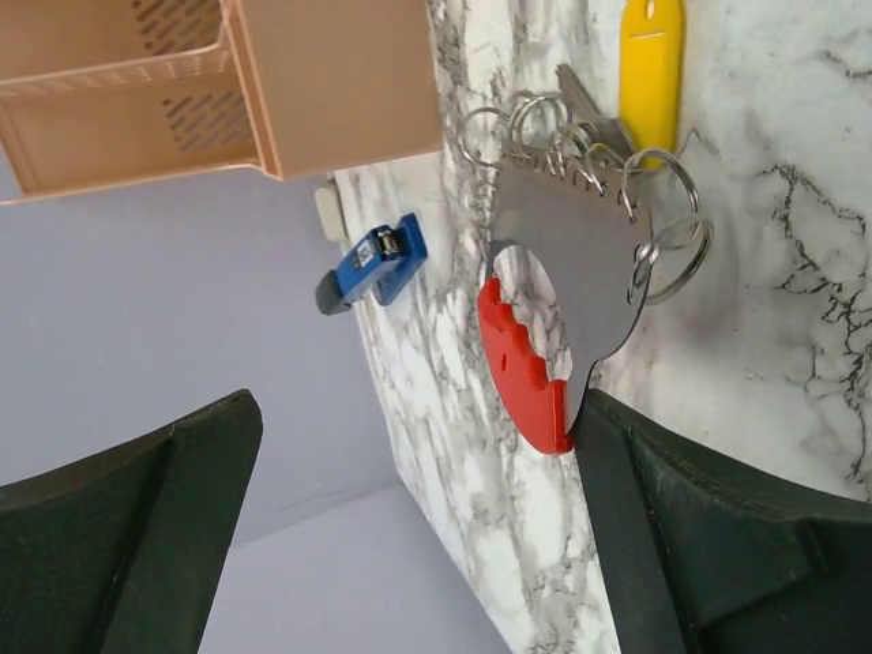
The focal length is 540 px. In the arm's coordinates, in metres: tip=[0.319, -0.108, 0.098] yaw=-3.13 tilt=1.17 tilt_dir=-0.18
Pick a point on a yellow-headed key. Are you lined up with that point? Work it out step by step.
Yellow-headed key: pixel (651, 27)
Spot straight below the gripper: (521, 366)
Gap right in the picture ≈ -0.027 m, ignoring height (the point only appears right of the landing spot because of the viewpoint)
Gap up in the picture ≈ 0.081 m
Picture right, in the arm's axes = (cos(yaw), sin(yaw)) = (cos(-3.13), sin(-3.13)) = (-1.000, -0.012)
Picture up, in the arm's axes = (-sin(yaw), cos(yaw)) = (0.012, -1.000)
Move = gap right * picture right + gap up * picture up = -0.027 * (-1.000, -0.012) + 0.081 * (0.012, -1.000) = (0.028, -0.081) m
Goal = tip + move = (0.319, -0.108) + (0.028, -0.081) = (0.347, -0.189) m
Length of the move = sqrt(0.028^2 + (-0.081)^2) = 0.086 m
Lined up (within 0.02 m)? 0.086 >= 0.02, so no
